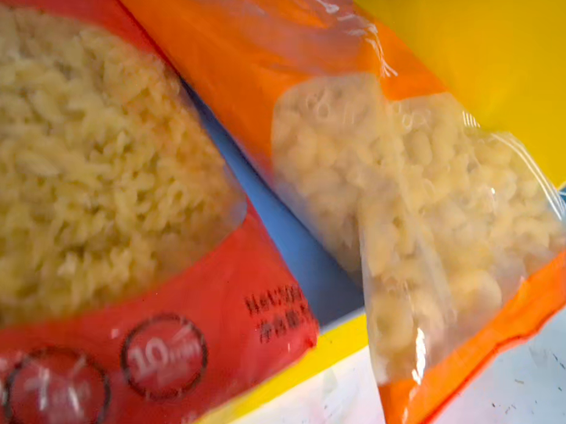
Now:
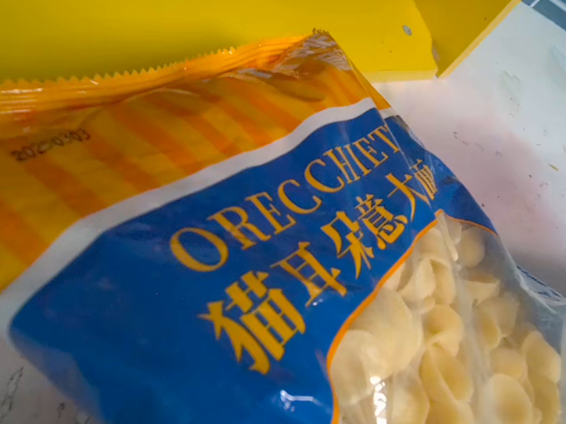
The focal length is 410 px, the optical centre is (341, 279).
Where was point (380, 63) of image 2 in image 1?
[320, 361]
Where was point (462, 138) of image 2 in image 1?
hidden
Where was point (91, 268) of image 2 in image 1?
moved
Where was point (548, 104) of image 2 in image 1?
hidden
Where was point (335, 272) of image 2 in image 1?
out of view
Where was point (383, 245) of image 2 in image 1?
out of view
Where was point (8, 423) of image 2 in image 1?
out of view
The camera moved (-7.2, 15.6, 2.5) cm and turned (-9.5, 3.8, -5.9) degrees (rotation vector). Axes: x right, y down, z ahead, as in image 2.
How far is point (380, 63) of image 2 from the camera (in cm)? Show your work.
In image 1: (320, 361)
Lens distortion: small, but non-square pixels can throw off triangulation
Estimated depth ~ 31.0 cm
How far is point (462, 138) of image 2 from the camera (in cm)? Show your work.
In image 1: hidden, so can't triangulate
Estimated depth ~ 35.7 cm
